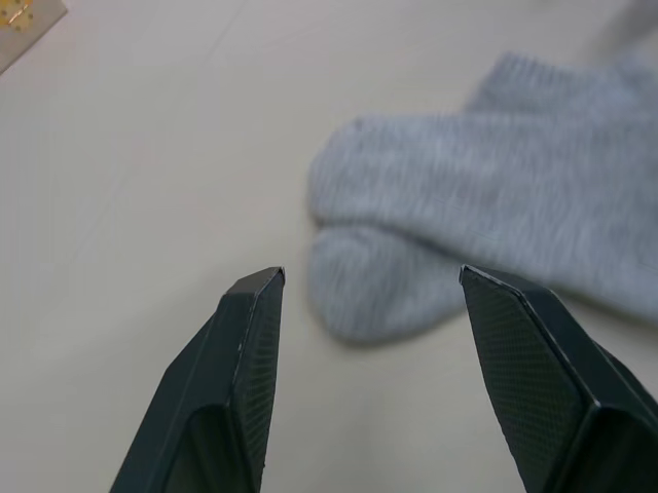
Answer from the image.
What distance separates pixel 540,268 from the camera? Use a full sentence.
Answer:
The picture puts pixel 540,268 at a depth of 0.156 metres.
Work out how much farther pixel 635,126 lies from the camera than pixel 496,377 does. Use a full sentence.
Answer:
The depth gap between pixel 496,377 and the farther pixel 635,126 is 0.107 metres.
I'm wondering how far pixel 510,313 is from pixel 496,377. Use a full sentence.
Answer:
Going straight from pixel 496,377 to pixel 510,313 covers 0.016 metres.
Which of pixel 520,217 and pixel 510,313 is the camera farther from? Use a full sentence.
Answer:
Between pixel 520,217 and pixel 510,313, the greater distance from the camera belongs to pixel 520,217.
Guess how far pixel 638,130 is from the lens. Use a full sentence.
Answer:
Pixel 638,130 appears at a camera distance of 0.186 metres.
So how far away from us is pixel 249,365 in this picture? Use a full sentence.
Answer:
The picture puts pixel 249,365 at a depth of 0.066 metres.
